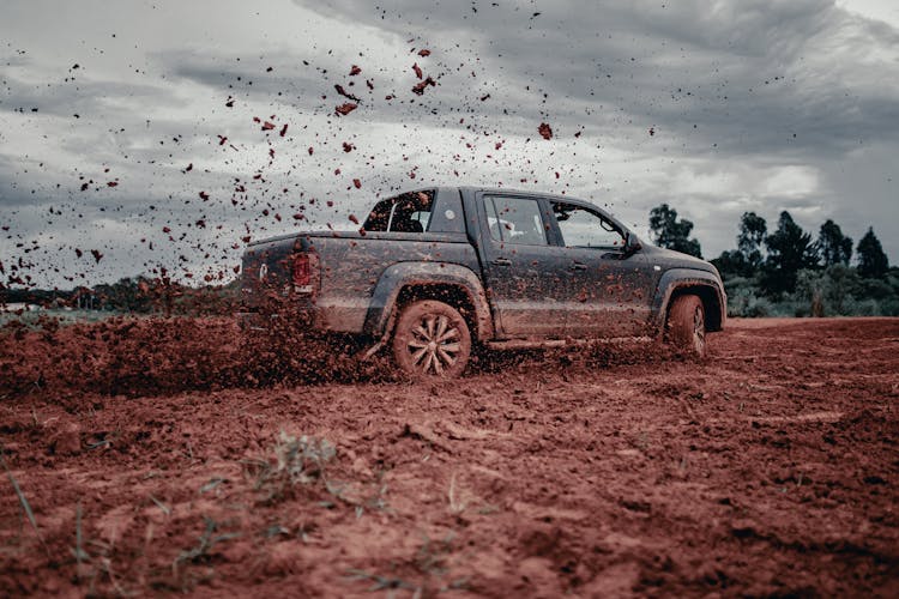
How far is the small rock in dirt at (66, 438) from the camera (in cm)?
420.3
